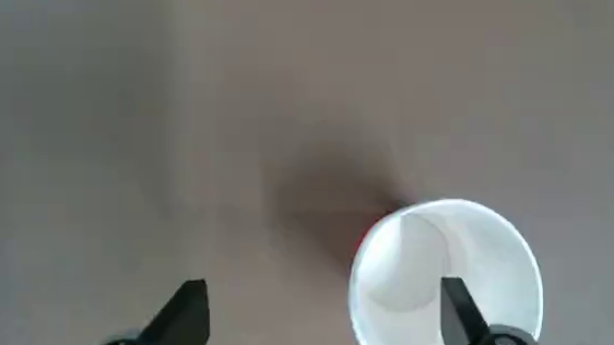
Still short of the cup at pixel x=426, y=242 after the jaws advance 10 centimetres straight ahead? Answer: No.
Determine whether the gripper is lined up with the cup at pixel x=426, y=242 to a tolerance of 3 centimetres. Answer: No.
